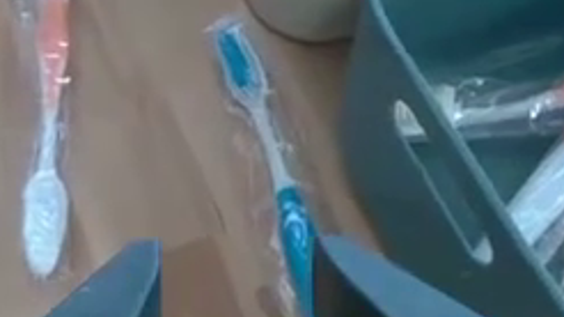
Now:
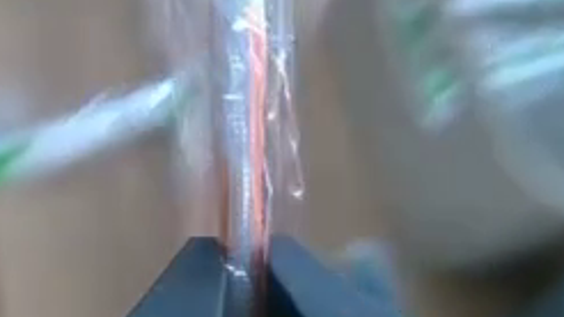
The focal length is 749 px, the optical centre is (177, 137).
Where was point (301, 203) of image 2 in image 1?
[170, 3]
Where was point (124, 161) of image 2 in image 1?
out of view
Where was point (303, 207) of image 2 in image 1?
[173, 6]
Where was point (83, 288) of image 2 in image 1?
out of view
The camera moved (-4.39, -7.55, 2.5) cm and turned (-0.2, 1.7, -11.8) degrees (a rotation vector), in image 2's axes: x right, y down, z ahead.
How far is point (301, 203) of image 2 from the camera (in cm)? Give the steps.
In image 1: (170, 3)
Lens distortion: small
Without the rotation = (170, 3) rotated by (0.2, -1.7, 11.8) degrees = (176, -1)
Parallax in y = -1 − 203 = -204 px
Pixels from centre = -1 − 137 = -138 px
Depth = (focal length × move down − pixels from centre × move ahead) / parallax = (749 × (-7.55) − (-138) × 2.5) / (-204) = (-5654.95 − (-345)) / (-204) = -5309.95 / (-204) = 26.0 cm
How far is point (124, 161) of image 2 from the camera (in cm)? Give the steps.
In image 1: out of view, so can't triangulate
Depth by eye ≈ 25.2 cm
